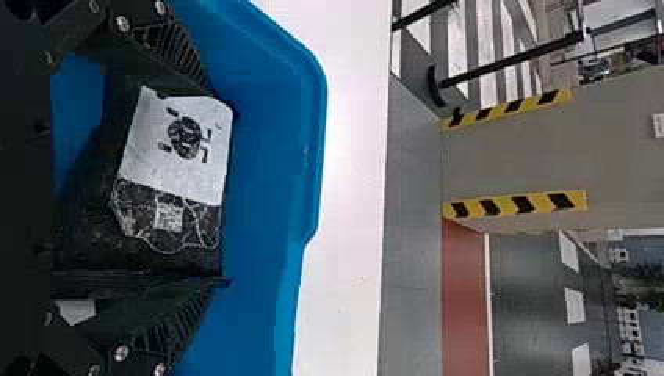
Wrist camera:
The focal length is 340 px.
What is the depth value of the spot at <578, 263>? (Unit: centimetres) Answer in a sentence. The distance from the camera to the spot at <578, 263> is 685.2 cm.
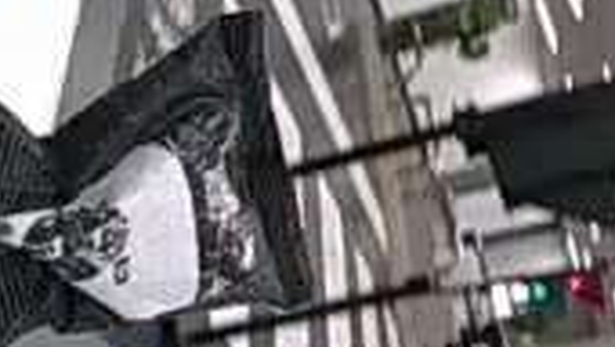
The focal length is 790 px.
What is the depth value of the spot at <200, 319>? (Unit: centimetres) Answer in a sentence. The distance from the camera to the spot at <200, 319> is 295.1 cm.
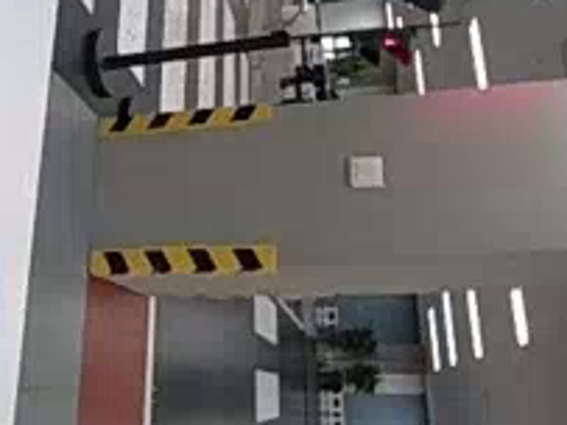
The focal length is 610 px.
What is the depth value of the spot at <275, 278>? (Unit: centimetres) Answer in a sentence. The distance from the camera to the spot at <275, 278> is 263.5 cm.
